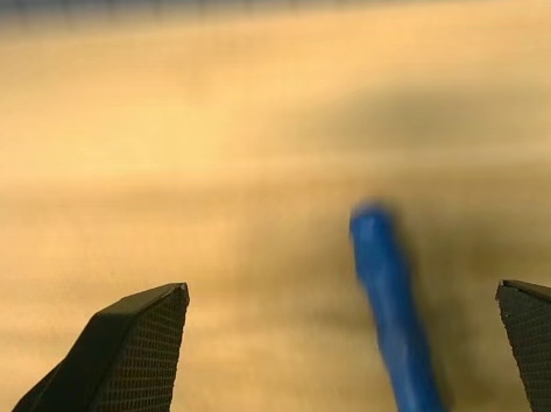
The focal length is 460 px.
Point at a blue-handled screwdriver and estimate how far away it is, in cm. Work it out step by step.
Location: (383, 274)
Endpoints: (389, 373), (430, 362)
Apparent size = sqrt((430 - 389)^2 + (373 - 362)^2) = 42 px
Physical size: about 1.4 cm
Distance from the camera = focal length * physical size / apparent size = 460 * 1.4 / 42 = 15.3 cm
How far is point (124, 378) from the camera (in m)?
0.068
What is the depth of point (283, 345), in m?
0.169
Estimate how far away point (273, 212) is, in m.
0.189
